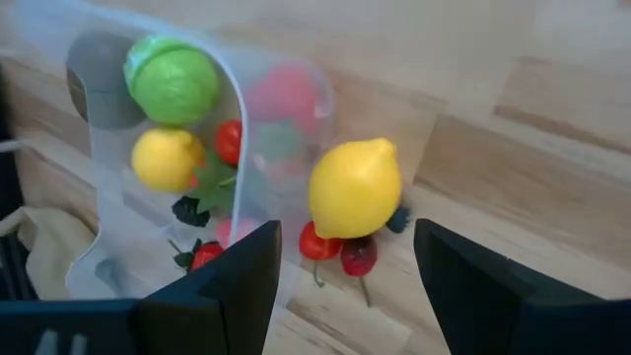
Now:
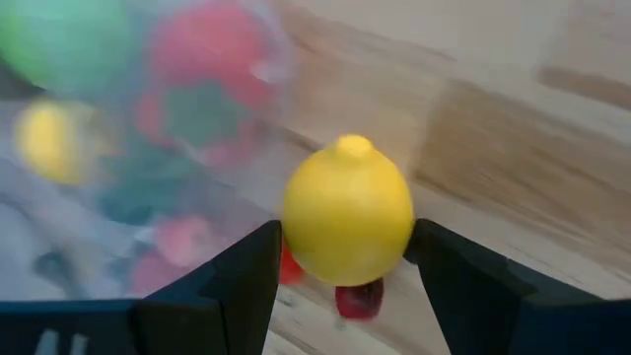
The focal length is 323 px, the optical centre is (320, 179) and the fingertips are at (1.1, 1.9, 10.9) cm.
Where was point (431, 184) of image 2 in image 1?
[425, 185]
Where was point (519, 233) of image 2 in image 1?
[489, 219]
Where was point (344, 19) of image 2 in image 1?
[369, 75]
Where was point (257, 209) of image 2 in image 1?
[299, 213]
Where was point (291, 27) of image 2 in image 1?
[333, 80]
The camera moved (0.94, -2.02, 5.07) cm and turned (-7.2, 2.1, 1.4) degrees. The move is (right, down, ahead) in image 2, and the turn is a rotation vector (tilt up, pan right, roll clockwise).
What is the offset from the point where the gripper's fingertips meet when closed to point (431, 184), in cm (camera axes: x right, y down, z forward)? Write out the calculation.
In image 1: (425, 185)
Lens distortion: small
Corrected for the turn = (425, 185) rotated by (7.2, -2.1, -1.4) degrees = (412, 142)
Parallax in y = 142 - 184 = -42 px
Pixels from centre = 142 - 179 = -37 px
Depth = (focal length · move down - pixels from centre · move ahead) / parallax = (323 · (-2.02) - (-37) · 5.07) / (-42) = (-652.46 - (-187.59)) / (-42) = -464.87 / (-42) = 11.1 cm
Right of the camera = (x - centre x) · depth / focal length = (431 - 320) · 11.1 / 323 = 3.8 cm
Down from the camera = (y - centre y) · depth / focal length = (184 - 179) · 11.1 / 323 = 0.2 cm
From the fingertips = (right, down, depth) - fingertips = (3.8, 0.2, 11.1) - (1.1, 1.9, 10.9) = (2.7, -1.7, 0.2) cm
Would closing now pinch that exact spot? maybe
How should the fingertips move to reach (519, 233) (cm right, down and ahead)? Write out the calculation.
In image 1: (489, 219)
Lens distortion: small
Corrected for the turn = (489, 219) rotated by (7.2, -2.1, -1.4) degrees = (474, 174)
Parallax in y = 174 - 233 = -59 px
Pixels from centre = 174 - 179 = -5 px
Depth = (focal length · move down - pixels from centre · move ahead) / parallax = (323 · (-2.02) - (-5) · 5.07) / (-59) = (-652.46 - (-25.35)) / (-59) = -627.11 / (-59) = 10.6 cm
Right of the camera = (x - centre x) · depth / focal length = (519 - 320) · 10.6 / 323 = 6.5 cm
Down from the camera = (y - centre y) · depth / focal length = (233 - 179) · 10.6 / 323 = 1.8 cm
From the fingertips = (right, down, depth) - fingertips = (6.5, 1.8, 10.6) - (1.1, 1.9, 10.9) = (5.4, -0.1, -0.3) cm
Would closing now pinch that exact spot? no
